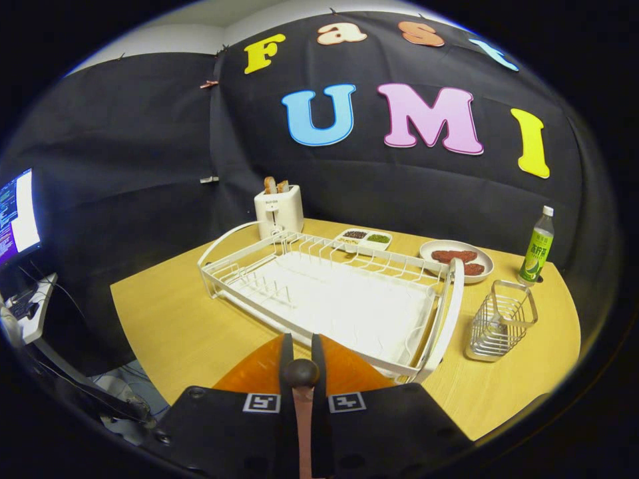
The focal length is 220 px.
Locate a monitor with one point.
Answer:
(10, 220)

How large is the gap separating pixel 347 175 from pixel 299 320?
61.6 cm

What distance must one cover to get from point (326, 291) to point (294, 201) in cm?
32.7

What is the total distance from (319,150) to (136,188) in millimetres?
754

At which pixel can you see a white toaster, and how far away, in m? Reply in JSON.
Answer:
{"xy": [277, 210], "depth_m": 0.579}

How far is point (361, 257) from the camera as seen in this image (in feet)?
1.71

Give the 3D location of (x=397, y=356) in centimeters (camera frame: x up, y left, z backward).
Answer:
(-17.4, -10.6, -23.5)

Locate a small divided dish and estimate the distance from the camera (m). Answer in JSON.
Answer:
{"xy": [365, 238], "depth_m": 0.647}

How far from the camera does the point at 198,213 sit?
88.6 centimetres

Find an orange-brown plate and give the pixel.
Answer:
[249, 376]

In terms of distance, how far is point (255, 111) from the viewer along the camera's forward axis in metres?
0.79

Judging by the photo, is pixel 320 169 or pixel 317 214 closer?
pixel 320 169

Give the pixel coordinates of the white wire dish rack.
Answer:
(446, 312)

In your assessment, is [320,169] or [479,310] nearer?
[479,310]

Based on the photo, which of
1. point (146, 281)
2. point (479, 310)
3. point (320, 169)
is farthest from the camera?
point (320, 169)

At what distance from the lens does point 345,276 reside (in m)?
0.44

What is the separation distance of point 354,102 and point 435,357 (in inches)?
32.80

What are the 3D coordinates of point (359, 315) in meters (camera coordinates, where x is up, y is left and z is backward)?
(-0.136, -0.065, -0.319)

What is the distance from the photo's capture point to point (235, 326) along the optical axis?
0.977 feet

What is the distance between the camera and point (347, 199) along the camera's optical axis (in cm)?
79.3

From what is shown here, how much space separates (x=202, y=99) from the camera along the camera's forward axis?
72.2cm

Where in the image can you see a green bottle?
[536,248]

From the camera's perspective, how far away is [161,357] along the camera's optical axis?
0.21 metres
